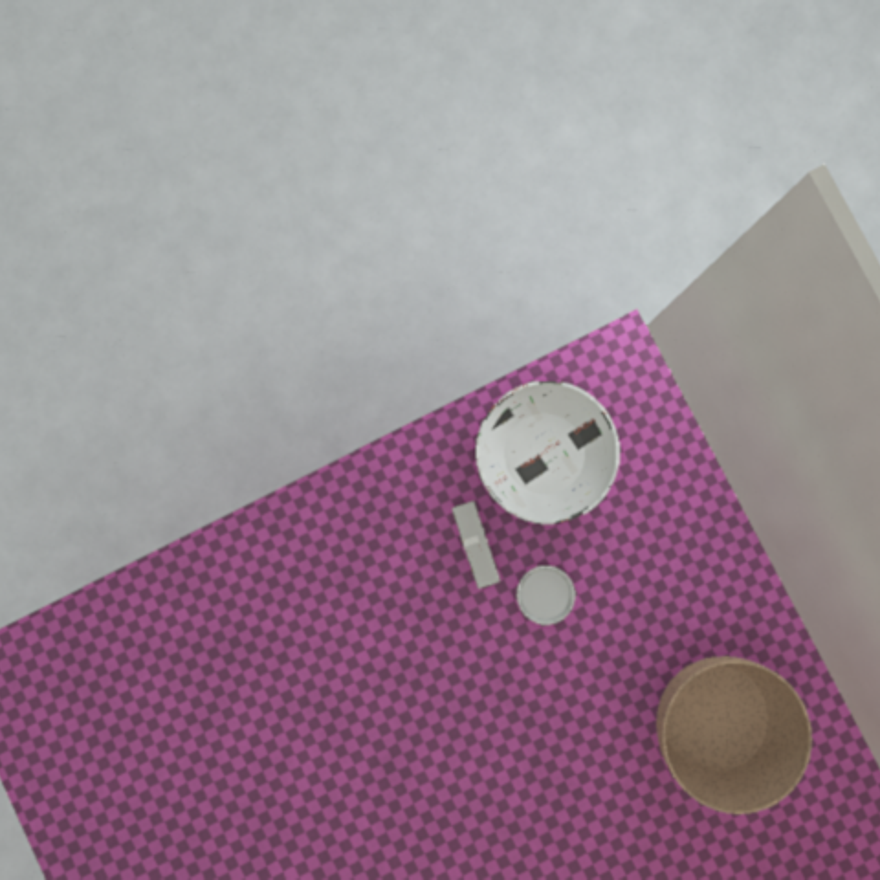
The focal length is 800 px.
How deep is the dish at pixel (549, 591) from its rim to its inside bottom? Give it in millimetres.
11 mm

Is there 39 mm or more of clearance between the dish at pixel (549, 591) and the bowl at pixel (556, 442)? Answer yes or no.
yes

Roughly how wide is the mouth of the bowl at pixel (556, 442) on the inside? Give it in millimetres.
196 mm

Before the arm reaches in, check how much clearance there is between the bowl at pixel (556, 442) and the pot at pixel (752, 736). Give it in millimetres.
255 mm

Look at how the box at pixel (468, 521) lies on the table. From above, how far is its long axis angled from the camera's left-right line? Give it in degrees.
72°

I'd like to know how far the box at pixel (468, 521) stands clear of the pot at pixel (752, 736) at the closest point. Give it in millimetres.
274 mm

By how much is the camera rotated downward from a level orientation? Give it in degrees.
86°

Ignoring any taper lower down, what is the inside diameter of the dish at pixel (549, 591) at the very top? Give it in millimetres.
79 mm

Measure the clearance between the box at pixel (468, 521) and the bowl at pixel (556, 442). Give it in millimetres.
29 mm

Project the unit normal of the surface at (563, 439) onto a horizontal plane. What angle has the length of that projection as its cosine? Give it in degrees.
90°

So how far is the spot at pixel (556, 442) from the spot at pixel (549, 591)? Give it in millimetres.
219 mm

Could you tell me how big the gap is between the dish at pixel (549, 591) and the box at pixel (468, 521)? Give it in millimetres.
30 mm

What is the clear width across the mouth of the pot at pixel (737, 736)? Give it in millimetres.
192 mm

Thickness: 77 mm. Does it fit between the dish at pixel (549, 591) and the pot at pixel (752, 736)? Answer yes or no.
yes

